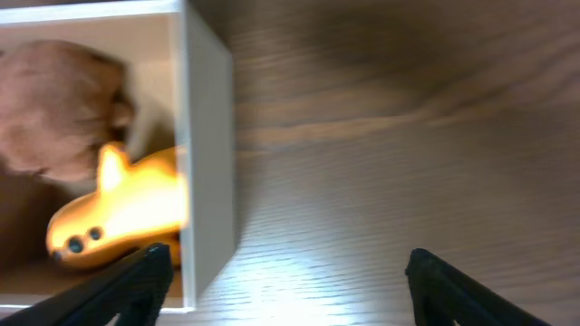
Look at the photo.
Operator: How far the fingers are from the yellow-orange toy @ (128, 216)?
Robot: 17.0 cm in a straight line.
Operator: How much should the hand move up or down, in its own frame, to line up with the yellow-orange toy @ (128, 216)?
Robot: You'd move 5.6 cm down.
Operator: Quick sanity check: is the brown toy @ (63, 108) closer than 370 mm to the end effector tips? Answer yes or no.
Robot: yes
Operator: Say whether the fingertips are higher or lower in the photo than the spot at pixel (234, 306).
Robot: In the photo, the fingertips appear higher than the spot at pixel (234, 306).
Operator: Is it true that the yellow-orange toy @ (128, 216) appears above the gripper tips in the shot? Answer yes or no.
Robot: Yes.
